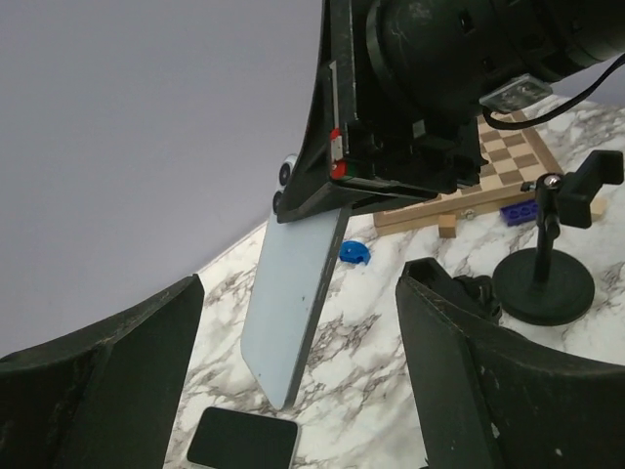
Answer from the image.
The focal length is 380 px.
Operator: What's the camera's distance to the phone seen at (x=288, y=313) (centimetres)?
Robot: Close to 22.5 centimetres.
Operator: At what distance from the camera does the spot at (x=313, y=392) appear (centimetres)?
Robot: It's 49.5 centimetres away.
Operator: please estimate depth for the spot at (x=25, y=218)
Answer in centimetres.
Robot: I'd say 54.8 centimetres.
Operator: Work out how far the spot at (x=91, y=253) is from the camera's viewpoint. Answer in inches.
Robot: 24.5 inches from the camera.
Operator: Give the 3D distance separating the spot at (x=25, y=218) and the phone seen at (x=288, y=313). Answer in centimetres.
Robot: ~52.2 centimetres
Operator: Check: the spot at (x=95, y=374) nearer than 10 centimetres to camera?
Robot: yes
